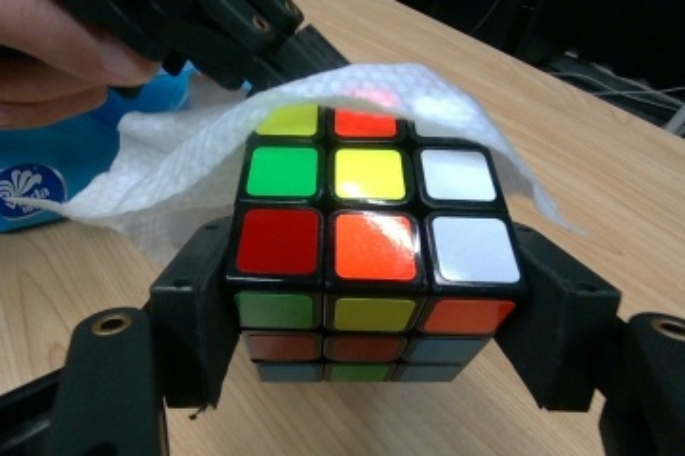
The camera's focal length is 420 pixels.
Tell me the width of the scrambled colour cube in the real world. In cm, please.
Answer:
The scrambled colour cube: about 4.8 cm.
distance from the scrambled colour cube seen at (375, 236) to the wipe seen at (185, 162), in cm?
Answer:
Roughly 5.5 cm in a straight line.
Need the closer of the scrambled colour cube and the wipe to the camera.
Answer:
It's the scrambled colour cube.
